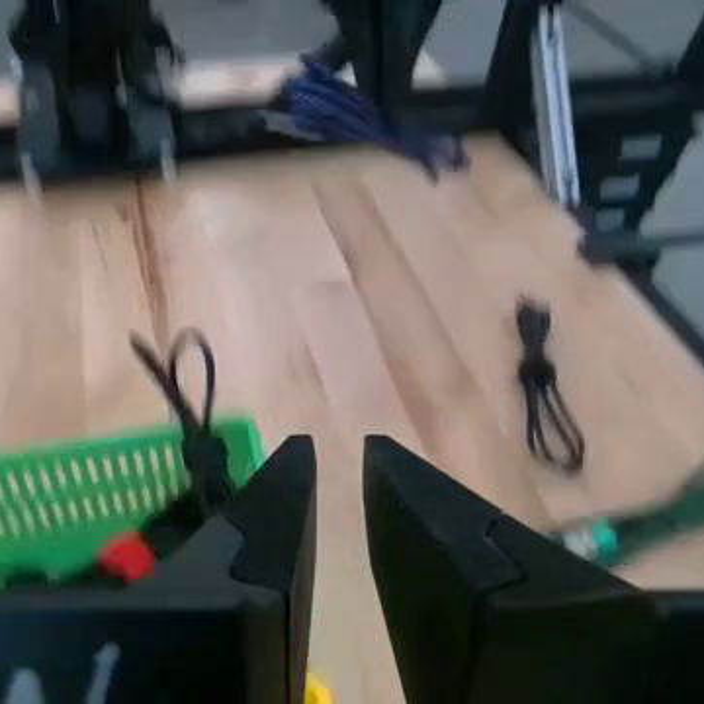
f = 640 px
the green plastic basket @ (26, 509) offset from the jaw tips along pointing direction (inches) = 6.1
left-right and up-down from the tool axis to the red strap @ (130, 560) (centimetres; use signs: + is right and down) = -7.4, 11.1
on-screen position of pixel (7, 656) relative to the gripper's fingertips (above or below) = below
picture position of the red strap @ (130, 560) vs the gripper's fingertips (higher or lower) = lower
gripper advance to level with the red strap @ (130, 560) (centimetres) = 11.9
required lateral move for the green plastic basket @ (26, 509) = left
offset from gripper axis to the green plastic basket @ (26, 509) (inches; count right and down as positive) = -5.2, 4.4
